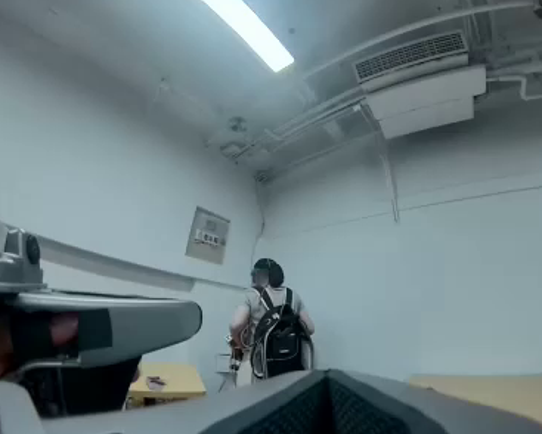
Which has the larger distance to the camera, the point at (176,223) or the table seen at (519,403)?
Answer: the point at (176,223)
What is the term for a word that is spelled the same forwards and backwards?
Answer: Such a word is called a palindrome.
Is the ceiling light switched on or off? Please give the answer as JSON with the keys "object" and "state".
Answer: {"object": "ceiling light", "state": "on"}
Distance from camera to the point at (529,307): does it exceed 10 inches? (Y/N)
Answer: Y
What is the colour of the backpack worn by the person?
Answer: The backpack is black.
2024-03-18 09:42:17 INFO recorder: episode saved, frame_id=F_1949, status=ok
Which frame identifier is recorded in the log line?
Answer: The recorded frame identifier is F_1949.
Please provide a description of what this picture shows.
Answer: The picture shows a person wearing a backpack near the corner of a pale-walled room, with light wooden surfaces nearby, pipes and a vented unit overhead, and parts of a grey device in the foreground.
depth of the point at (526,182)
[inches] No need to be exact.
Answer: 34 inches
